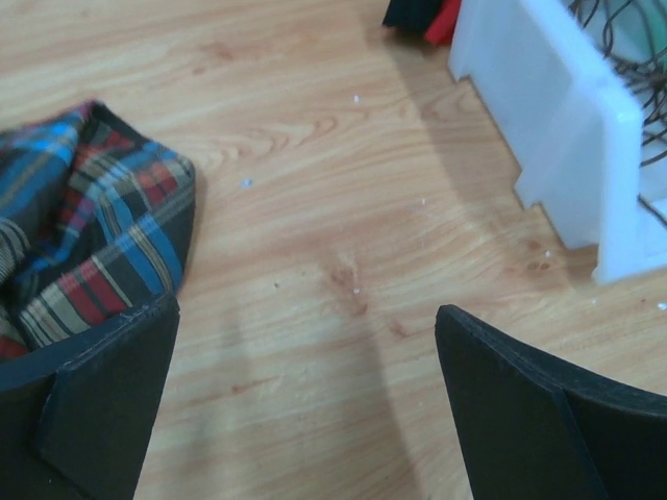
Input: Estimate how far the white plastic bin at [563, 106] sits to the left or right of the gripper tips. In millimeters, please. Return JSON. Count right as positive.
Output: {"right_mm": 97}
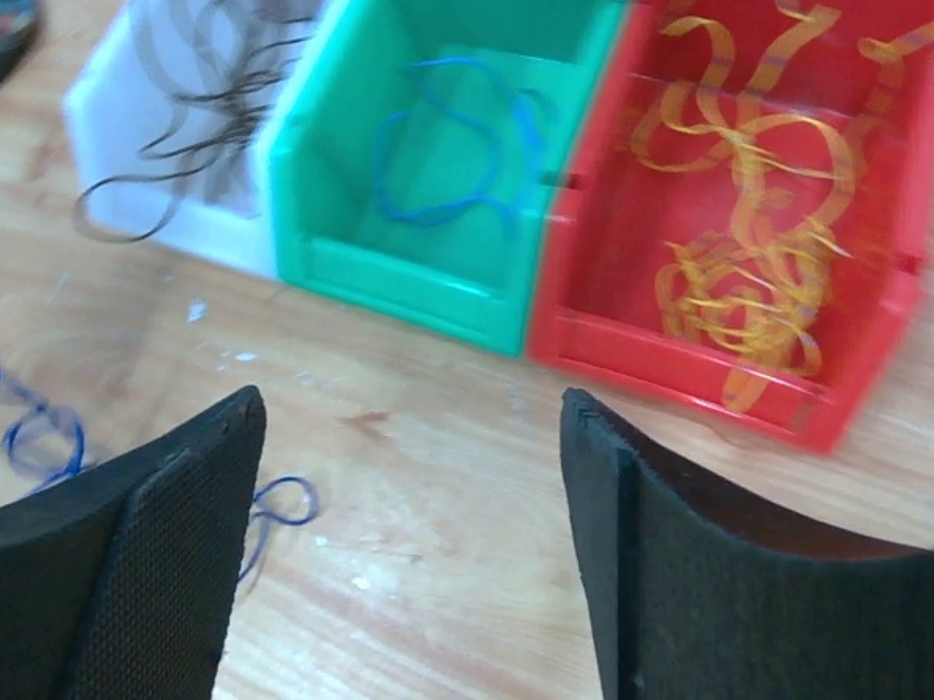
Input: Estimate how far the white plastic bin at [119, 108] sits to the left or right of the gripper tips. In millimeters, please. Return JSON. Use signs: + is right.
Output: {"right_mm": -157}
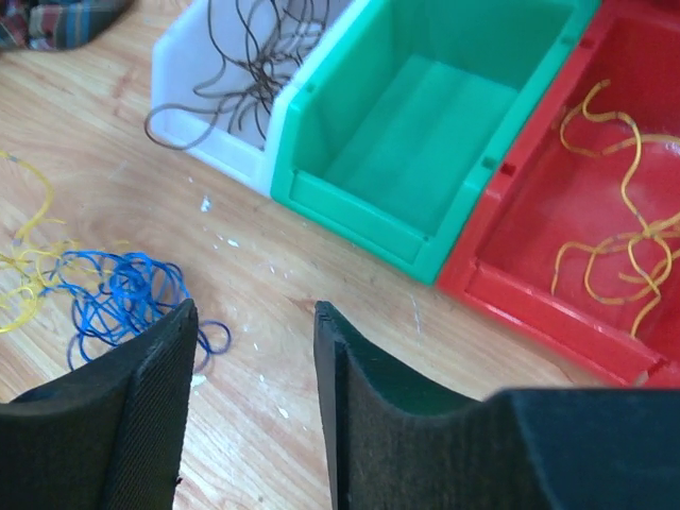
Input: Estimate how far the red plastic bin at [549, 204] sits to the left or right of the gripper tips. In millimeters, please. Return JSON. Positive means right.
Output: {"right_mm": 182}
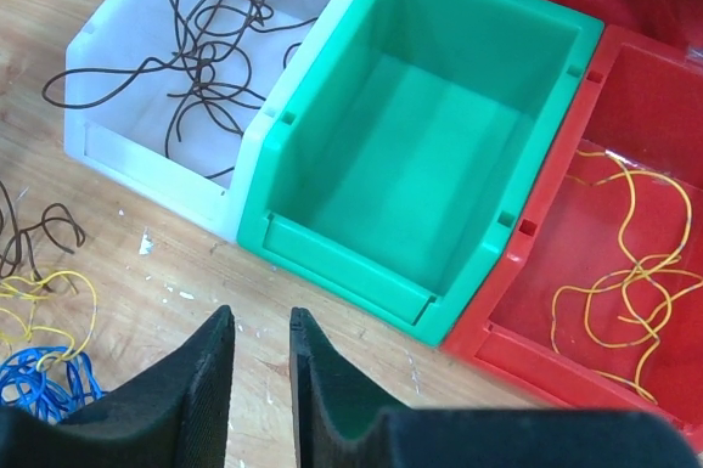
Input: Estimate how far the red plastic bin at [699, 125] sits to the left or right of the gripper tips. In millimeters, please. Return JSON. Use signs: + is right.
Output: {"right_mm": 226}
